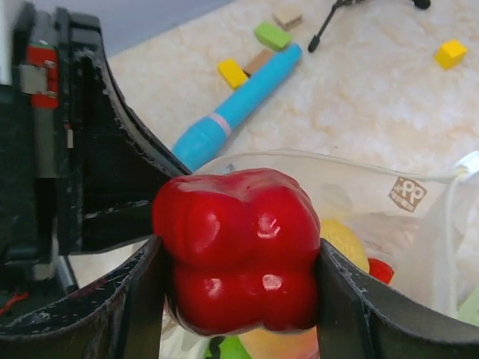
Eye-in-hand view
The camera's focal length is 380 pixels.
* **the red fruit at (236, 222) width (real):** 0.049 metres
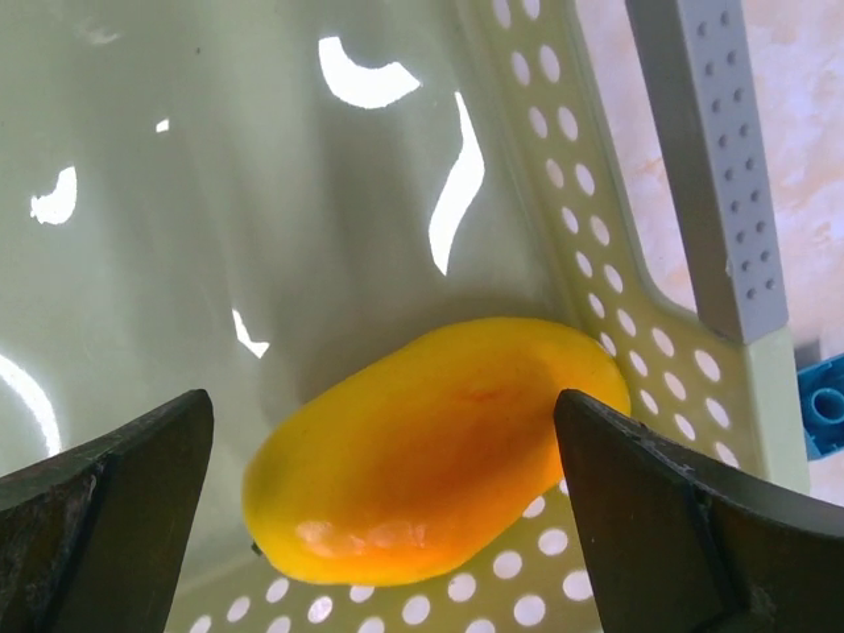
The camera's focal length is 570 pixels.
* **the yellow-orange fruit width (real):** 0.061 metres
